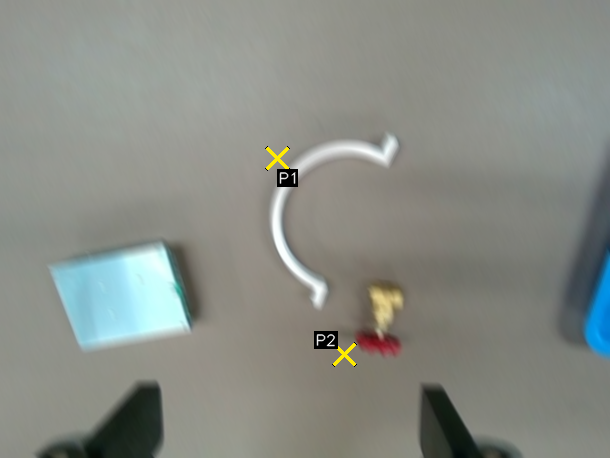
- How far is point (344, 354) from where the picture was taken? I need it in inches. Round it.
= 21
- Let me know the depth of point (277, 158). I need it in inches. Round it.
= 19
